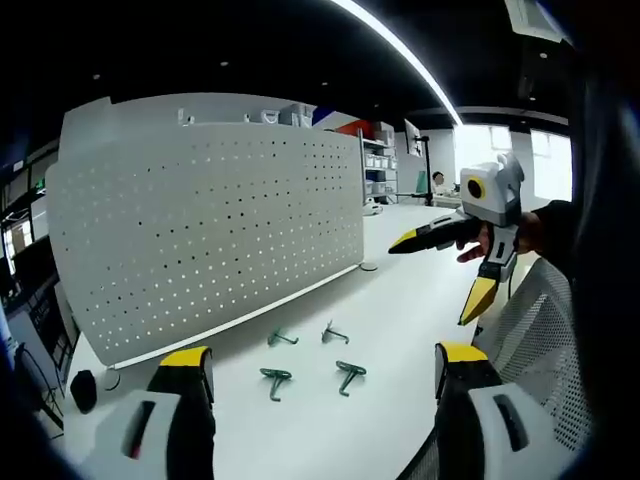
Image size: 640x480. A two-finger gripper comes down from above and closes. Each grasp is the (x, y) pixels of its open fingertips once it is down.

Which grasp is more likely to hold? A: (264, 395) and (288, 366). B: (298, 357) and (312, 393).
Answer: A

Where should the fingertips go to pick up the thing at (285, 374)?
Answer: [[271, 365], [286, 389]]

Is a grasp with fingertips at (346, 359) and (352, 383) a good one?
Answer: Yes

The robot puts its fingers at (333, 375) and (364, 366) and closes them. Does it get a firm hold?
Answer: No

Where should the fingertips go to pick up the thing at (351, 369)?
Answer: [[346, 357], [354, 386]]

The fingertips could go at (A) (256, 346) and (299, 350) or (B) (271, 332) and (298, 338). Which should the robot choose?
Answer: B

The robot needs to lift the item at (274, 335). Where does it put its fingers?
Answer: [[258, 340], [294, 333]]

